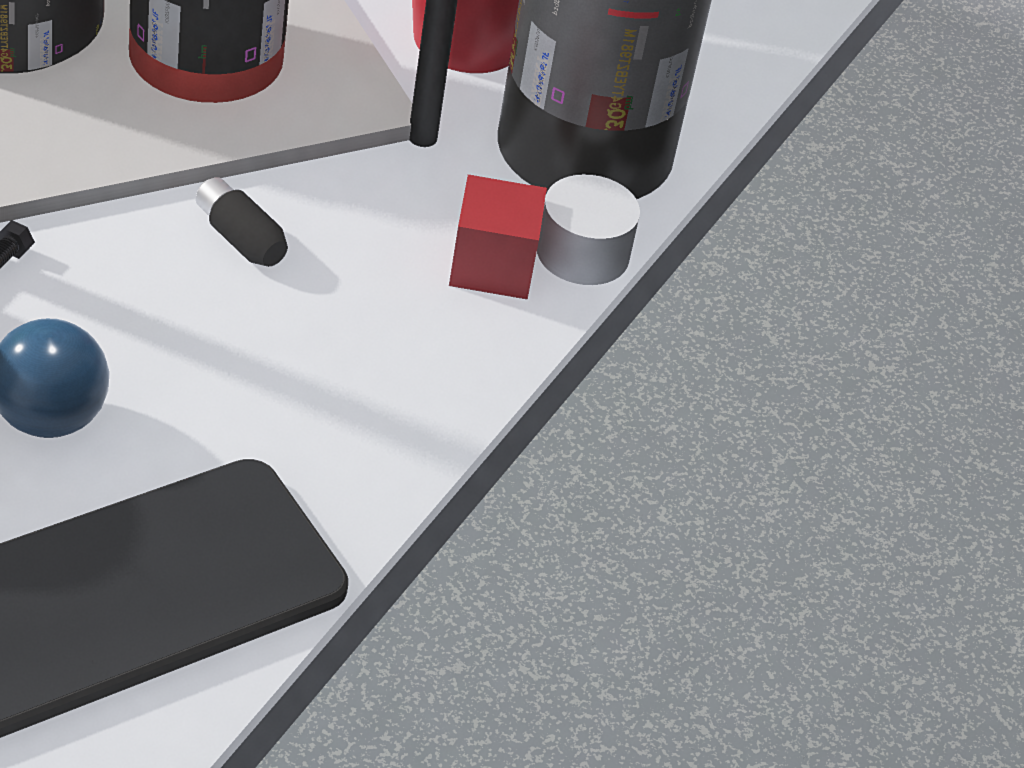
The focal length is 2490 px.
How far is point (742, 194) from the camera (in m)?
2.090
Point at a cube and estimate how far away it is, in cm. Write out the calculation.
Location: (497, 236)
Opposite edges: (488, 292), (507, 181)
Size in the image = √((507 − 488)² + (292 − 181)²) = 113 px
True size ≈ 4.5 cm
Distance = focal length × true size / size in the image = 2490 × 4.5 / 113 = 99.2 cm
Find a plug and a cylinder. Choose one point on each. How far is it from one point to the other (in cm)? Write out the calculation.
Plug: at (242, 222), depth ≈ 97.1 cm
Cylinder: at (588, 229), depth ≈ 98.2 cm
Difference in the image plane ≈ 13.5 cm
Depth difference = 98.2 − 97.1 = 1.1 cm
Straight-line distance = √(difference in the image plane² + depth difference²) = √(13.5² + 1.1²) = 13.5 cm
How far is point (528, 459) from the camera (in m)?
1.842
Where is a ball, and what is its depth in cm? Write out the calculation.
Location: (51, 378)
Opposite edges: (54, 318), (54, 437)
Size in the image = 437 − 318 = 119 px
True size ≈ 4.2 cm
Distance = focal length × true size / size in the image = 2490 × 4.2 / 119 = 87.9 cm
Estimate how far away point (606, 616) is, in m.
1.746
